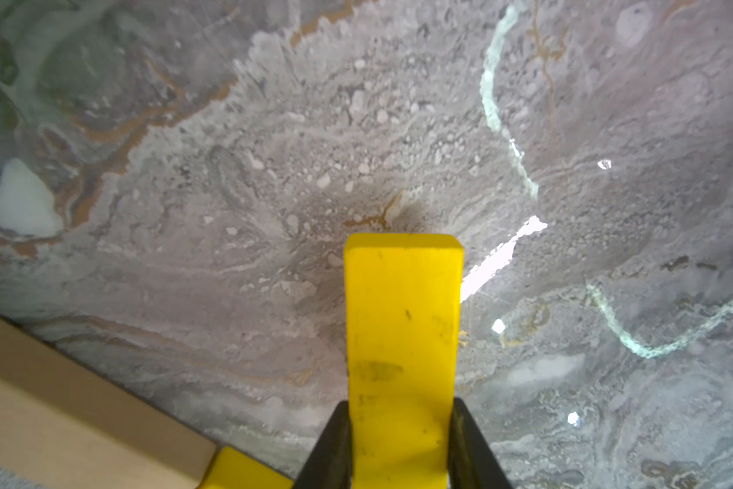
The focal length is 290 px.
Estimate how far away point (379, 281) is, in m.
0.07
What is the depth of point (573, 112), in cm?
9.0
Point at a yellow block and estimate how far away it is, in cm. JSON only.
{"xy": [402, 270], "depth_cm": 7.2}
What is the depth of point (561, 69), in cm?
8.5
